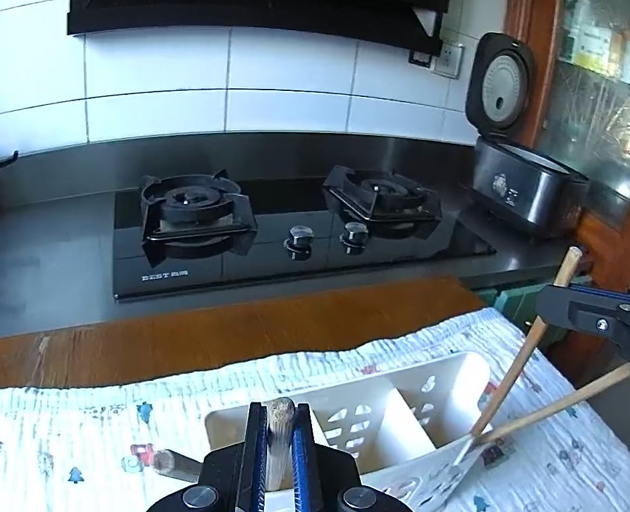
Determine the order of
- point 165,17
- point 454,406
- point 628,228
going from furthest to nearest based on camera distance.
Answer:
point 628,228, point 165,17, point 454,406

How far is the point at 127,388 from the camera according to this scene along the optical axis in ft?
1.239

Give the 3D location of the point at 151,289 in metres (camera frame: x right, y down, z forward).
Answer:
(-0.233, 0.045, 0.559)

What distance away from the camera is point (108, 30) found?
678mm

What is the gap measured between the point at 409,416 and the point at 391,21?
0.979m

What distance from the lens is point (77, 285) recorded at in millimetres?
547

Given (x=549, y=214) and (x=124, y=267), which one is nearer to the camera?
(x=124, y=267)

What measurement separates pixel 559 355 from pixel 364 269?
79.3 centimetres

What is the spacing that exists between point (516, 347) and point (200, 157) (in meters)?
0.781

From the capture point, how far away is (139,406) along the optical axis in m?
0.359

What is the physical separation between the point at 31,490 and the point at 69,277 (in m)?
0.384

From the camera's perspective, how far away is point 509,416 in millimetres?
409

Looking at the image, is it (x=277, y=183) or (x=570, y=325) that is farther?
(x=277, y=183)

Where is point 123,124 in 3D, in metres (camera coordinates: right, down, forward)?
(-0.431, -0.317, 0.846)

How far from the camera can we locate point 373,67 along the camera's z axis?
102.4 cm

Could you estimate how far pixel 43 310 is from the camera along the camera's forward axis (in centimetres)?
48.6

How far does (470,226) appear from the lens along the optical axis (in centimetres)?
93.9

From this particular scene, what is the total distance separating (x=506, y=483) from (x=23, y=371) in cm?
53.6

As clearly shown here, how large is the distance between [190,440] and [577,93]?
129.4 cm

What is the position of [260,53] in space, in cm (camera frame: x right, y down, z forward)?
(-11.9, -48.8, 89.4)

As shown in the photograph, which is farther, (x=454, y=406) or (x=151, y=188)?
(x=151, y=188)

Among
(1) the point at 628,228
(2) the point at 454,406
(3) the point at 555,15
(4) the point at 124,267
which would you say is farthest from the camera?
(3) the point at 555,15

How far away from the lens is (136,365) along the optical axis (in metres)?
0.414
